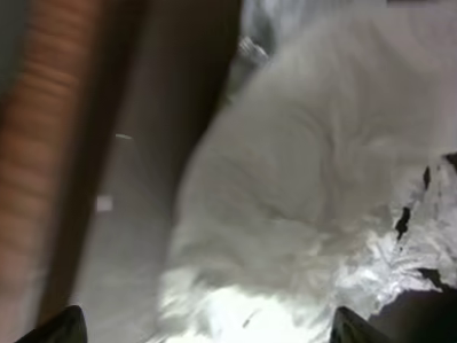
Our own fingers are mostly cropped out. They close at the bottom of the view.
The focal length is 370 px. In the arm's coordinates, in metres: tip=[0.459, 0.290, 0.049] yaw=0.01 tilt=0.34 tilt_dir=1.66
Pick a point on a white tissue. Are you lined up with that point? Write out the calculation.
White tissue: at (388, 86)
Where the gripper would land: (208, 277)
Error right in the image ≈ 0.069 m
Error up in the image ≈ 0.075 m
Image right, in the arm's axes = (cos(yaw), sin(yaw)) = (cos(0.01), sin(0.01)) = (1.000, 0.010)
Image up, in the arm's axes = (-sin(yaw), cos(yaw)) = (-0.010, 1.000)
Move = error right * image right + error up * image up = 0.069 * (1.000, 0.010) + 0.075 * (-0.010, 1.000) = (0.068, 0.076) m
New position = tip + move = (0.459, 0.290) + (0.068, 0.076) = (0.527, 0.366) m
Length of the move = sqrt(0.068^2 + 0.076^2) = 0.102 m
Lined up (within 0.02 m)? 0.102 >= 0.02, so no
